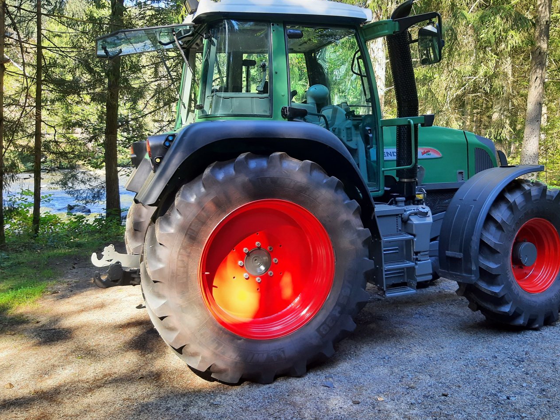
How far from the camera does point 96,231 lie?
986 cm

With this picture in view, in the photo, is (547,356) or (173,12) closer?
(547,356)

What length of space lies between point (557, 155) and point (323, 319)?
9.96 metres

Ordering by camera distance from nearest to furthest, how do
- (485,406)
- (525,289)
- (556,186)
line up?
(485,406), (525,289), (556,186)

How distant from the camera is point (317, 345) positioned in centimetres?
317

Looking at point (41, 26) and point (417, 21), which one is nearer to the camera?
point (417, 21)

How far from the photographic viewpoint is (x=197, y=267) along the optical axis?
3.01 meters

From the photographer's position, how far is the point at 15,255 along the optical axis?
23.9 feet

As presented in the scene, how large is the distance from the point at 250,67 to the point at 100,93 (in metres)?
7.09

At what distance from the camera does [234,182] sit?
303 cm

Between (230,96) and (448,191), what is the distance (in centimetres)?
234

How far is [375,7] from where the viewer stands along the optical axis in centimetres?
804

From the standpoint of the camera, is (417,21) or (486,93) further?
(486,93)

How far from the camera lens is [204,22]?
348 centimetres

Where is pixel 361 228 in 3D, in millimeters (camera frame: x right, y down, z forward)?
(523, 115, 3271)

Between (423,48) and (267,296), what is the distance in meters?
2.16

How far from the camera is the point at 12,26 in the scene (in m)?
8.84

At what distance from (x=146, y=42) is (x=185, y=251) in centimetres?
185

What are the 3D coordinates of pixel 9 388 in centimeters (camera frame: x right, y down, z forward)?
(-155, 102, 309)

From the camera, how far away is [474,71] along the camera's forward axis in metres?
10.6

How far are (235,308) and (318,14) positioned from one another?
2032mm

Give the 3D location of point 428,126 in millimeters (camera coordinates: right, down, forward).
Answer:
(1222, -683, 4156)

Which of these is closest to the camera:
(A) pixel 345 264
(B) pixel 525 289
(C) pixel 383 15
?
(A) pixel 345 264
